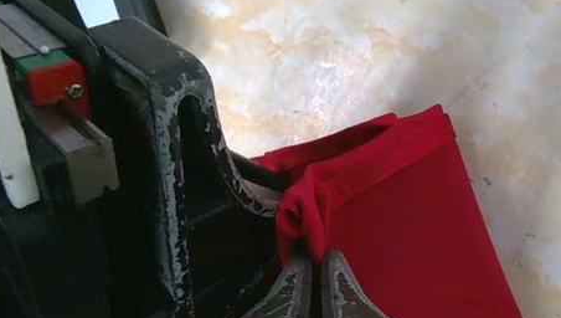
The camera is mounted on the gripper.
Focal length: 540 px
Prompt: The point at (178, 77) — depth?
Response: 8.0 centimeters

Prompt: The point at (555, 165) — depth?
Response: 16.2 centimeters

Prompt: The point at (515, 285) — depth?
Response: 16.7 centimeters

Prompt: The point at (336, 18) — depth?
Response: 20.4 centimeters

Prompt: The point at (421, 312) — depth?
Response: 15.9 centimeters

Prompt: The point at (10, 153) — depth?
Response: 7.2 centimeters

